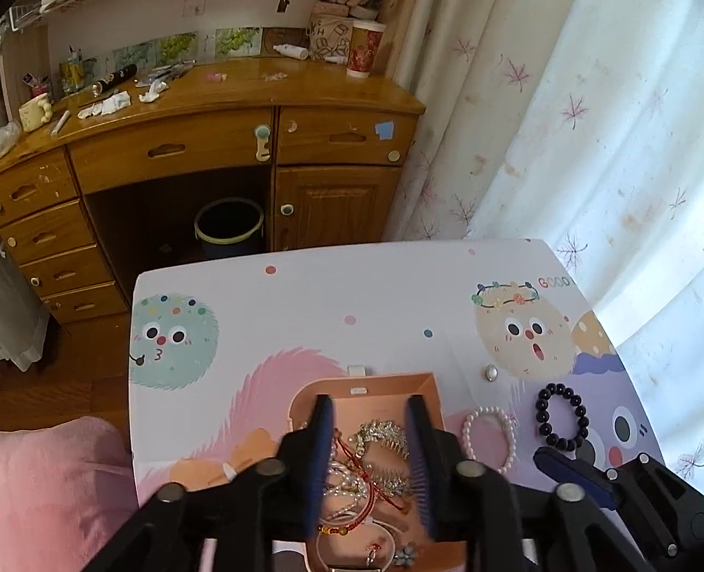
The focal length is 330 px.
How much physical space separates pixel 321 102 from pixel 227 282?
0.479 meters

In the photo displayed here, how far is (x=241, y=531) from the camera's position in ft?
0.170

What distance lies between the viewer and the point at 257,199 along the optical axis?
1129 millimetres

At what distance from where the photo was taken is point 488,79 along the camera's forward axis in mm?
519

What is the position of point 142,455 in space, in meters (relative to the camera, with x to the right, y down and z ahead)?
(-0.195, 0.148, 0.232)

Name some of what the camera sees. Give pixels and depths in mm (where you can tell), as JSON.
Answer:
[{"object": "bin", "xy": [229, 226], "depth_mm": 1108}, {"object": "white curtain", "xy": [636, 144]}, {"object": "red cord bracelet", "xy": [359, 468]}, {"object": "silver tiara", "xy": [382, 436], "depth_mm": 272}, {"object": "pink cushion", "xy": [32, 496]}, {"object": "peach jewelry box", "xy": [422, 383], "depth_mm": 295}]

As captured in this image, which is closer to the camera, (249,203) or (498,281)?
(498,281)

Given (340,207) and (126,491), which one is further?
(340,207)

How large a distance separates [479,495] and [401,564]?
0.229 metres

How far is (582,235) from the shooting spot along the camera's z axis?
0.466 meters

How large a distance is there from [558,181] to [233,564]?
2.112 feet

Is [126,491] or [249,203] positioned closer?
[126,491]

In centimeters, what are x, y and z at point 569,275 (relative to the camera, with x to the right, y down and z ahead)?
(39.0, -2.8, 50.9)

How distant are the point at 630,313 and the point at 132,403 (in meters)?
0.673

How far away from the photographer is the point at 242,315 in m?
0.347

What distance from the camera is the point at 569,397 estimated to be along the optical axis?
13.28 inches

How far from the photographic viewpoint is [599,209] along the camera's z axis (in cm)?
42.1

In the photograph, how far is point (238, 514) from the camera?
5.7 centimetres
